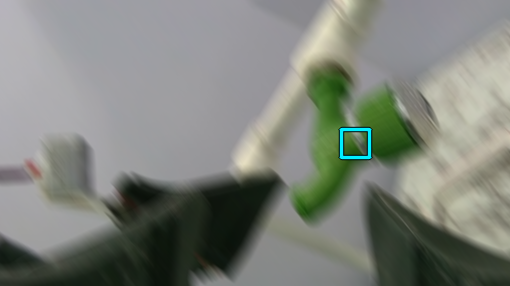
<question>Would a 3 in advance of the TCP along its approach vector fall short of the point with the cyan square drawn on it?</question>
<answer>no</answer>
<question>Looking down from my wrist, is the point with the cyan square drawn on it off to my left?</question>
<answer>no</answer>
